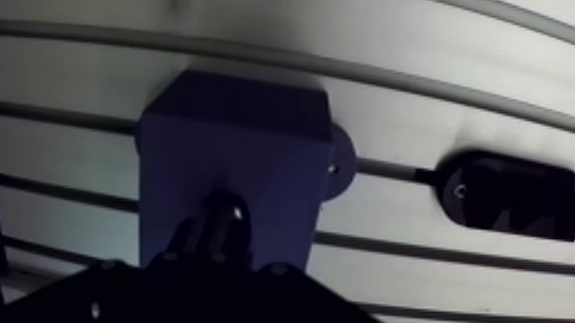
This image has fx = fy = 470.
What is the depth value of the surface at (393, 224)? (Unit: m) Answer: Around 0.270 m.
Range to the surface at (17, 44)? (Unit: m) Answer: I'd estimate 0.233 m.
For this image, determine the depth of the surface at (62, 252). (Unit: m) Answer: It's 0.299 m away.
